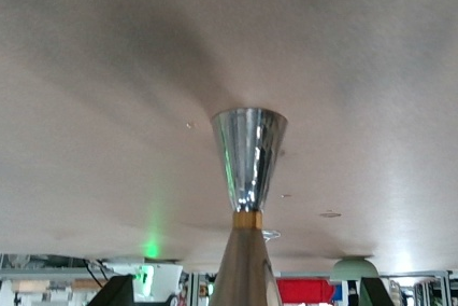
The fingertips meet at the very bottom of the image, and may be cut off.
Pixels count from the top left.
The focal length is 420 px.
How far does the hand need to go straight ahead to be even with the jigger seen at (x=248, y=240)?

3.3cm.

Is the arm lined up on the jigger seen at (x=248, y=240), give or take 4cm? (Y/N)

Y.

